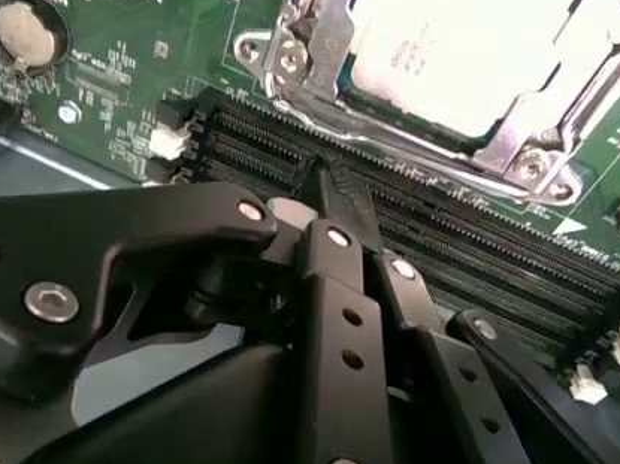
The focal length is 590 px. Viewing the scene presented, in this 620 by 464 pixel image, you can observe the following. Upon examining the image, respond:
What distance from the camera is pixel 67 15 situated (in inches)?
6.81

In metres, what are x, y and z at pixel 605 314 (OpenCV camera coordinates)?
(0.088, 0.025, 0.179)

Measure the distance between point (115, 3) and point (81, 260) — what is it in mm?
112

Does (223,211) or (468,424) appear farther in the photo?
(223,211)

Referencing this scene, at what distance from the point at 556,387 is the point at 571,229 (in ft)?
0.233

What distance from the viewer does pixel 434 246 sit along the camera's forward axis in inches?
7.32

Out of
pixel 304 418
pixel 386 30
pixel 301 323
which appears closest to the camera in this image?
pixel 304 418

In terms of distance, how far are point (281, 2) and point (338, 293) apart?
8.9cm

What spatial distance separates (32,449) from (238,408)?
2.5 cm

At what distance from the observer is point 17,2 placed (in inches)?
6.59

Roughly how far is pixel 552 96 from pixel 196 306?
99 millimetres

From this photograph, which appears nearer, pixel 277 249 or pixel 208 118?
pixel 277 249

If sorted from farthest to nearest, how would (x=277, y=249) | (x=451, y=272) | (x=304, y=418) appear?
(x=451, y=272), (x=277, y=249), (x=304, y=418)

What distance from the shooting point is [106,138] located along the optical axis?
19.7cm

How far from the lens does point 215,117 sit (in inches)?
6.82

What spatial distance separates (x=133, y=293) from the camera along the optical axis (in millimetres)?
98

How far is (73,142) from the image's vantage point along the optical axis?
0.202m

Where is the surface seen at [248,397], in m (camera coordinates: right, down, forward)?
(-0.008, 0.023, 0.080)

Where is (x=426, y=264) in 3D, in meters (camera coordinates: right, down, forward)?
(0.037, 0.011, 0.191)

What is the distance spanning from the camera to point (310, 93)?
0.163 metres

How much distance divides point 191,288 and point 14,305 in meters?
0.043

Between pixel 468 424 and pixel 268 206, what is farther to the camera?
pixel 268 206

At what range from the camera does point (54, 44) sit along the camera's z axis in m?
0.173
